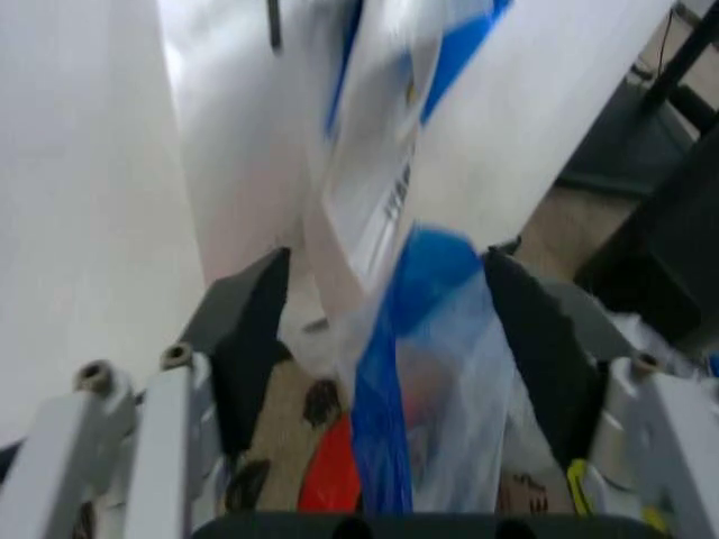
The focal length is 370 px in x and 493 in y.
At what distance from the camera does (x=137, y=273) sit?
13.00 inches

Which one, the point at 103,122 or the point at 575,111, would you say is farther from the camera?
the point at 575,111

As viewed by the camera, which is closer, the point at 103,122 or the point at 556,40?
the point at 103,122

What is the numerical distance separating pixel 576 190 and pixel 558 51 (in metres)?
0.706

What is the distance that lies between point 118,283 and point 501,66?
416 millimetres

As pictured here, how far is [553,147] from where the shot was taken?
576 mm

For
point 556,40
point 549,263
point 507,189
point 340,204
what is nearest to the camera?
point 340,204

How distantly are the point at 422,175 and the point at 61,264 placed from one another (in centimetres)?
36.6

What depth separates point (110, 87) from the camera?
226 millimetres

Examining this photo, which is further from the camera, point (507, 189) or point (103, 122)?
point (507, 189)

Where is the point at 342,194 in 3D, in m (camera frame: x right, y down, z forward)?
(-0.012, -0.043, 0.277)

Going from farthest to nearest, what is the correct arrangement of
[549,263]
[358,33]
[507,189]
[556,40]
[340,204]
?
[549,263] → [507,189] → [556,40] → [340,204] → [358,33]

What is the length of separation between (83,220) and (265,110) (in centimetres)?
17.7

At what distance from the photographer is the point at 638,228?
69.5 cm

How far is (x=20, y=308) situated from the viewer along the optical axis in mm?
294

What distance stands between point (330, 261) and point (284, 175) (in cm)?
7.5

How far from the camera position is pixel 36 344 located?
0.324 m

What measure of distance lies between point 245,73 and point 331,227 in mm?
114

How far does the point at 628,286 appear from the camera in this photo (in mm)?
711

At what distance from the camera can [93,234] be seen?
0.931 ft

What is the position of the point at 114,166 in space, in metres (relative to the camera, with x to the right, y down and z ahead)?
(-0.174, -0.055, 0.259)

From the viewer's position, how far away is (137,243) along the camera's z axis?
0.309 metres

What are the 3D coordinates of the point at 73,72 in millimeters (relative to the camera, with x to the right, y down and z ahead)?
(-167, -87, 212)
